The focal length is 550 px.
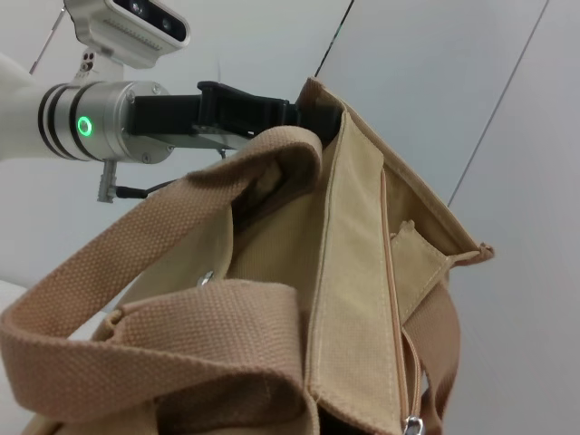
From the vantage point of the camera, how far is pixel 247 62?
90.7 cm

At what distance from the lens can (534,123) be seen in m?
0.713

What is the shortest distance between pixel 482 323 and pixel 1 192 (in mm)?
680

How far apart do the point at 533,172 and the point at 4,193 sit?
0.720 meters

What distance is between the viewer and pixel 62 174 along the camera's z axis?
824 mm

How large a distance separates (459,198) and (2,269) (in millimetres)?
672

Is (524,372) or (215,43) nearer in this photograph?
(524,372)

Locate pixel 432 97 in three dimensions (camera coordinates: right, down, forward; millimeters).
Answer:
(203, -181, 819)

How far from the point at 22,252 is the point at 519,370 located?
709 mm

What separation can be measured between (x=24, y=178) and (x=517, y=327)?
69.8 centimetres

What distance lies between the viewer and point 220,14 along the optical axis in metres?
0.858

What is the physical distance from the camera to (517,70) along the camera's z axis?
75.0cm

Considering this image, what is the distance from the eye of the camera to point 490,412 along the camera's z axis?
0.667 m

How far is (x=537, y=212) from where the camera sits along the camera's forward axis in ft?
2.224

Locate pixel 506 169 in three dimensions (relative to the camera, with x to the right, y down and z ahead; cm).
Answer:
(27.3, -6.5, 71.9)

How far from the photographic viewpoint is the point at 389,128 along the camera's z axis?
0.850 m

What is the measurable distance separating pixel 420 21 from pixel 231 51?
30.5 centimetres

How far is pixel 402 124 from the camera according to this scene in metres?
0.836

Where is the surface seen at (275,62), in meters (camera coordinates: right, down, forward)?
(-0.035, -0.264, 0.932)
